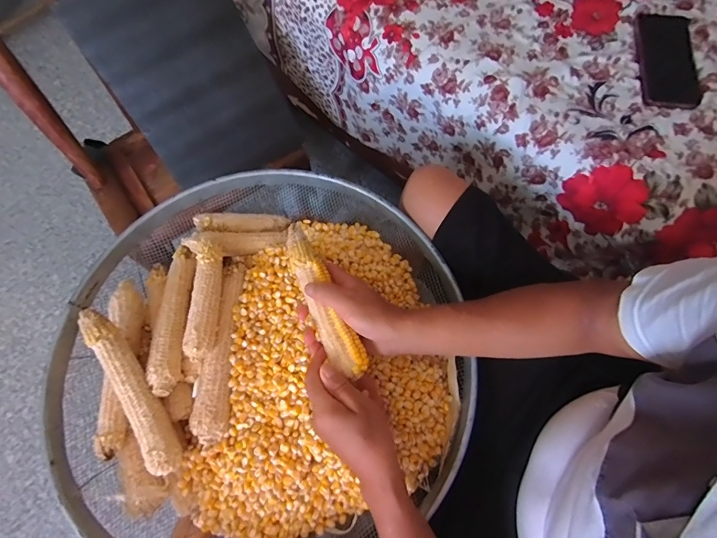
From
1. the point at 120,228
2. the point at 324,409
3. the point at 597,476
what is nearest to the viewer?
the point at 597,476

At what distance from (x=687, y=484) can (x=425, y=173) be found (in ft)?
1.338

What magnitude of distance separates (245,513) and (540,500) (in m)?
0.323

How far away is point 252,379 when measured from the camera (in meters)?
0.475

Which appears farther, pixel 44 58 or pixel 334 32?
pixel 44 58

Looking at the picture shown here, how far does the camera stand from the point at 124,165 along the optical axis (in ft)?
2.381

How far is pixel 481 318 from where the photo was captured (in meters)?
0.416

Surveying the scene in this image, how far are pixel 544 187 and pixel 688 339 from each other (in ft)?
1.178

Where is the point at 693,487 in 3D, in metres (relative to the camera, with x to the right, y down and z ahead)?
(0.197, 0.129, 0.221)

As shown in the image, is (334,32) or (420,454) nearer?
(420,454)

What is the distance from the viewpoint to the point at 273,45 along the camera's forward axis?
752 mm

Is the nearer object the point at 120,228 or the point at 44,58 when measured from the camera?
the point at 120,228

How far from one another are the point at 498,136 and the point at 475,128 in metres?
0.042

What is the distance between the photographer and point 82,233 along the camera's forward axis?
3.298ft

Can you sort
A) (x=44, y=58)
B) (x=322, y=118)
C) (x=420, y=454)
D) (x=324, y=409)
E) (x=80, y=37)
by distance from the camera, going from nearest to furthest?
(x=324, y=409) < (x=420, y=454) < (x=80, y=37) < (x=322, y=118) < (x=44, y=58)

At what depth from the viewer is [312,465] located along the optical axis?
1.460ft

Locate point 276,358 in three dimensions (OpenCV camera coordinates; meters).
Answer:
(-0.105, 0.115, 0.484)

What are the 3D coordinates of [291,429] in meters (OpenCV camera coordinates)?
(-0.081, 0.195, 0.457)

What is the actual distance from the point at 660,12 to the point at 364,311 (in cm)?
68.9

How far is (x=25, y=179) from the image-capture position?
1.056m

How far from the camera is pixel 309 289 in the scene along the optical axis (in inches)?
17.16

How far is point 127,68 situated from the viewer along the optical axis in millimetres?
608

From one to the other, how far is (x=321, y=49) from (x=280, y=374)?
0.574 m
